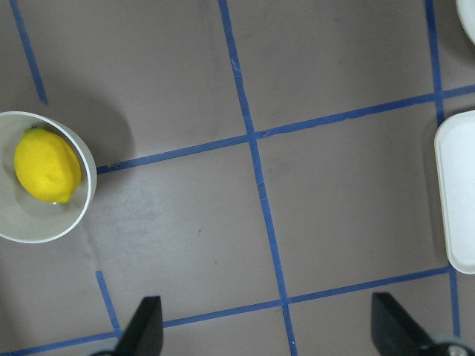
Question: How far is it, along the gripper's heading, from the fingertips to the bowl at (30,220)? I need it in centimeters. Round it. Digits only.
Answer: 26

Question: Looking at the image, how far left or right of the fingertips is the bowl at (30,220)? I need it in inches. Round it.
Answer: left: 11

